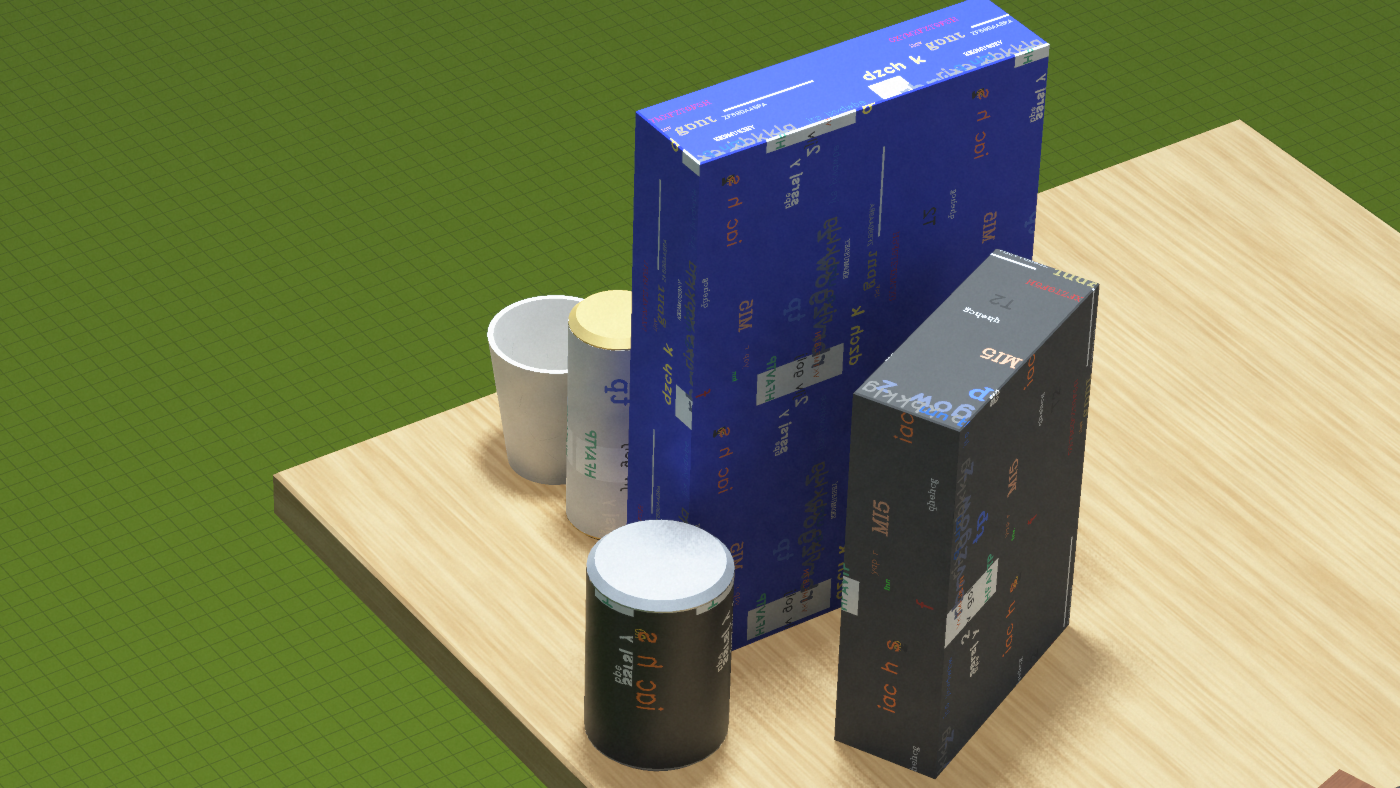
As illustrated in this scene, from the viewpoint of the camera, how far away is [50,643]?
13.187ft

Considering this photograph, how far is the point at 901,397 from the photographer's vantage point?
2.331 metres

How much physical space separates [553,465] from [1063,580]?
29.7 centimetres

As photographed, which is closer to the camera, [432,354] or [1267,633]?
[1267,633]

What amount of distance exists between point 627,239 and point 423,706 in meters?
0.718

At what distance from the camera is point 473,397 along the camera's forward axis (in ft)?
14.181

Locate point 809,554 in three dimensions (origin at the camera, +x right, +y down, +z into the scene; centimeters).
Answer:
(5.7, 8.4, 251.4)

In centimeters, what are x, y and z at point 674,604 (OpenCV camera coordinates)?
(-1.3, 10.4, 237.4)

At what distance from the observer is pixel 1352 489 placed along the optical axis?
8.691 feet

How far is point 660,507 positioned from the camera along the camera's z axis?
8.097 feet

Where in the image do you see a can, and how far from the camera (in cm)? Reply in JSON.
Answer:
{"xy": [658, 644], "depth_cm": 238.5}

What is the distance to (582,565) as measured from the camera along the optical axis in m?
2.575

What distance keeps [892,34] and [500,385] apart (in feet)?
1.071

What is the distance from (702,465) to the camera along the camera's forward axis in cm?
243.1

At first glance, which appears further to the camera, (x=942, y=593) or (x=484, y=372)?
(x=484, y=372)

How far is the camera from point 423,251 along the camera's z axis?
4.511 metres

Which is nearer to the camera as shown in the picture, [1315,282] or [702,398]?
[702,398]

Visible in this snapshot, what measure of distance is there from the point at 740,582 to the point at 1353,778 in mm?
349
